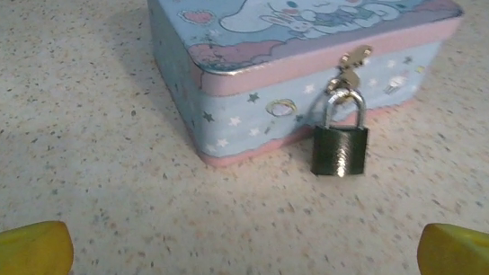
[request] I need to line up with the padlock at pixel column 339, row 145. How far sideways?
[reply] Should be 54 millimetres to the right.
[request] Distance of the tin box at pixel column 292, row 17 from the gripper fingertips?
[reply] 137 millimetres away.
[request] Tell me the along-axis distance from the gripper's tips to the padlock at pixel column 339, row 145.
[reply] That'd be 102 millimetres.
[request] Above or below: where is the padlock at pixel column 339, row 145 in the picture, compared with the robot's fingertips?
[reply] The padlock at pixel column 339, row 145 appears above the robot's fingertips in the picture.
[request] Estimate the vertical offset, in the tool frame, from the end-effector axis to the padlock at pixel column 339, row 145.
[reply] The TCP, moving up or down in the tool frame to center on the padlock at pixel column 339, row 145, needs to go 33 millimetres down.
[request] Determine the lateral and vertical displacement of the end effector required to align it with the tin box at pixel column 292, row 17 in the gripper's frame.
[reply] It's 27 millimetres to the right and 33 millimetres up.
